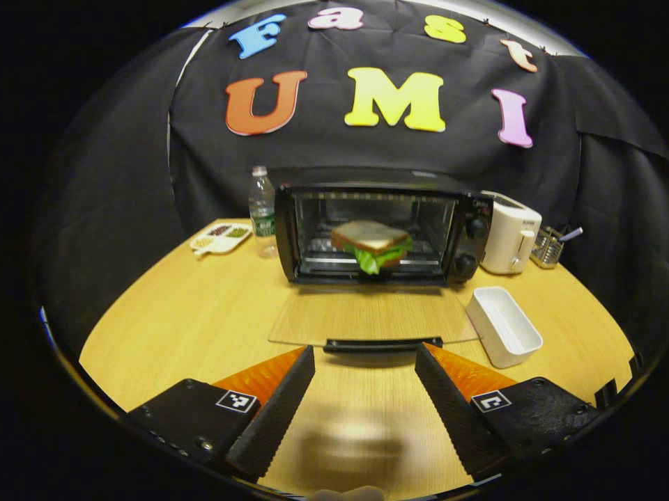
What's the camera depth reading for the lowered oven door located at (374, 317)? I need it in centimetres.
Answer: around 29.6 centimetres
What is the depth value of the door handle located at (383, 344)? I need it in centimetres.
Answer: around 21.3 centimetres
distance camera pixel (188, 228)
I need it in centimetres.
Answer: around 75.3 centimetres
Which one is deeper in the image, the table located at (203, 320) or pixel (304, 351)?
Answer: the table located at (203, 320)
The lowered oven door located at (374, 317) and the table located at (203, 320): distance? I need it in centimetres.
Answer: around 26.4 centimetres
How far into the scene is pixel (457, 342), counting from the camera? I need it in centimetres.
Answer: around 23.8 centimetres
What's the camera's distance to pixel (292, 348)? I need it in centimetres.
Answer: around 25.2 centimetres
